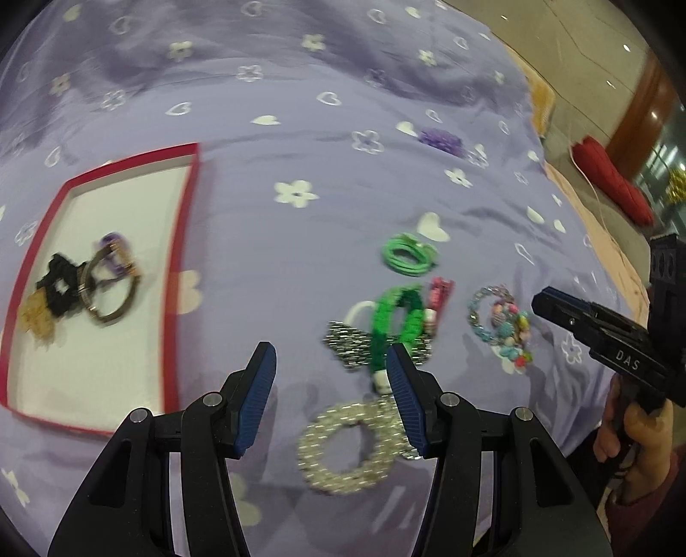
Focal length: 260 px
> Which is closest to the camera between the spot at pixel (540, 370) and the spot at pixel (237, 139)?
the spot at pixel (540, 370)
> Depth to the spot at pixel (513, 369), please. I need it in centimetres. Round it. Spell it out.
eighteen centimetres
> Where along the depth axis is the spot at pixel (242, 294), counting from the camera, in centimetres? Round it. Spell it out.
nineteen centimetres
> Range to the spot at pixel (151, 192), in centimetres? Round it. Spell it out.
twenty-three centimetres
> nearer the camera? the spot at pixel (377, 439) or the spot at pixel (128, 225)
the spot at pixel (377, 439)
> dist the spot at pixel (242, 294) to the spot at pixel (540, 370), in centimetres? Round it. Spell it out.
twenty-seven centimetres
